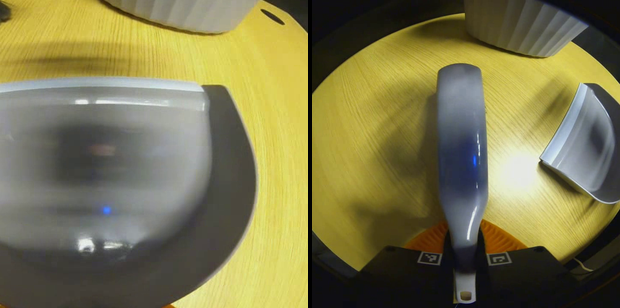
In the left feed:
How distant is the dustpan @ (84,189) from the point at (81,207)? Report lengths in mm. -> 13 mm
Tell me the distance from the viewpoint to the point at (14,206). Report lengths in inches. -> 5.0 in
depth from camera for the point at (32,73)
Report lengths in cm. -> 16.4 cm
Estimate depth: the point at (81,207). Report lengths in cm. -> 14.0 cm
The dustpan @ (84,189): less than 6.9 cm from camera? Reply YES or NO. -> NO
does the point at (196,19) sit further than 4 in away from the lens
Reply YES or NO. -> YES
